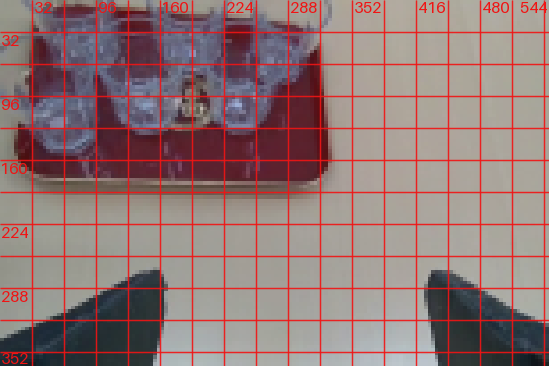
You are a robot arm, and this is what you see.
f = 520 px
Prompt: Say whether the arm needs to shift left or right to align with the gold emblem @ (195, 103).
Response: left

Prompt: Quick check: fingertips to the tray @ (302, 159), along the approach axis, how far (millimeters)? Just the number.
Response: 231

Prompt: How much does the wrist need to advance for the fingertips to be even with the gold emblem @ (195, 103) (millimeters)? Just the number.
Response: 271

